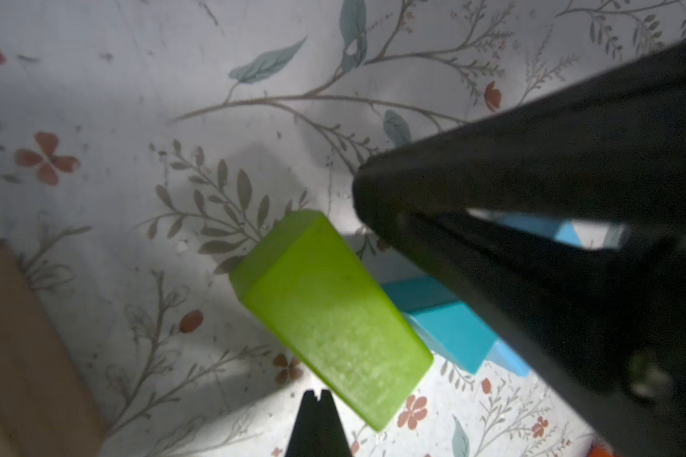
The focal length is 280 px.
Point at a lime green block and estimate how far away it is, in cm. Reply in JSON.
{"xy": [331, 315], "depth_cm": 7.2}
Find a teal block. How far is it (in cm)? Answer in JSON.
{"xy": [446, 330], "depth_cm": 9.0}
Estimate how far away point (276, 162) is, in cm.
9.1
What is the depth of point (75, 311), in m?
0.07
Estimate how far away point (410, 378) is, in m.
0.08
